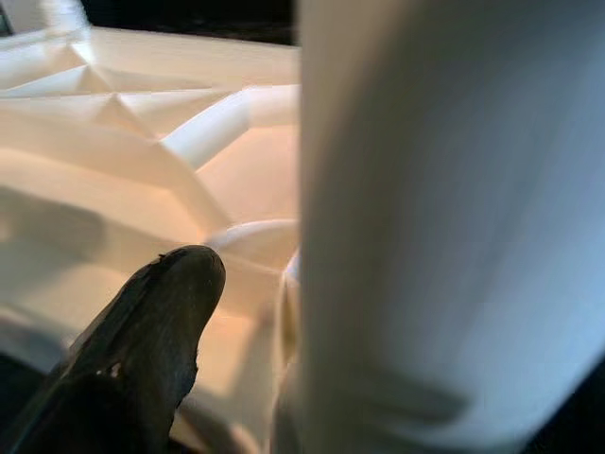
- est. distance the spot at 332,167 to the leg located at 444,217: 2.0cm.
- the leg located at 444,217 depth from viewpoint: 5.8cm.
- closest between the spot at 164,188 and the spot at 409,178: The spot at 409,178.
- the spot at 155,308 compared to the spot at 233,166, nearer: The spot at 155,308.
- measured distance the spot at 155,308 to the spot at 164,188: 12.0cm.
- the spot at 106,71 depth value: 30.6cm.
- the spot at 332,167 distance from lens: 6.5cm.
